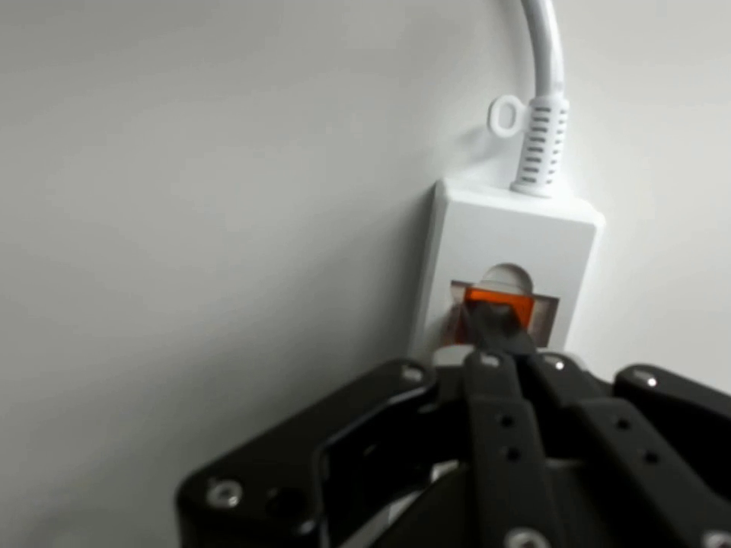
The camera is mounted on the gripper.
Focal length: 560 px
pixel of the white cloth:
no white cloth in view
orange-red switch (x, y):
(x=521, y=302)
